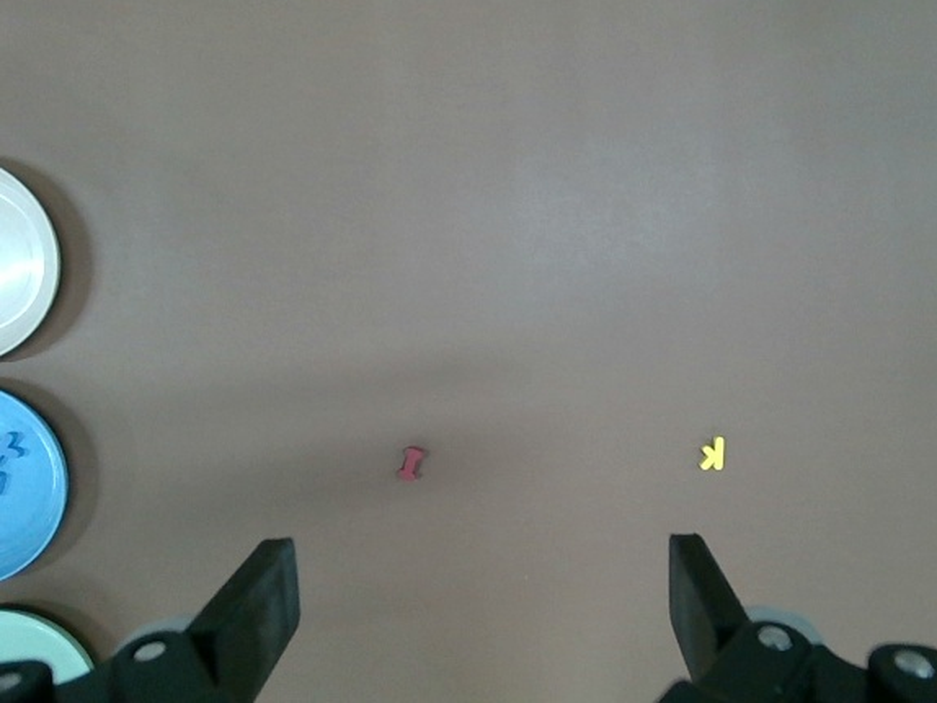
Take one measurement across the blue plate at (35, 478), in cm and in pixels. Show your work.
Actual size ≈ 14.3 cm
Edge pixels: (34, 411), (34, 560)
Apparent size = 560 - 411 = 149 px
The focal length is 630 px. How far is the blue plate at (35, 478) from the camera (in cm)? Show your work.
Distance = focal length × actual size / apparent size = 630 × 14.3 / 149 = 60.5 cm
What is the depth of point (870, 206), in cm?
62.7
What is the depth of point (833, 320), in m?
0.634
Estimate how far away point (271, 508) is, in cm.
62.9
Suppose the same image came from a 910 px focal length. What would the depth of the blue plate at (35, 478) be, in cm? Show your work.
Distance = focal length × actual size / apparent size = 910 × 14.3 / 149 = 87.3 cm
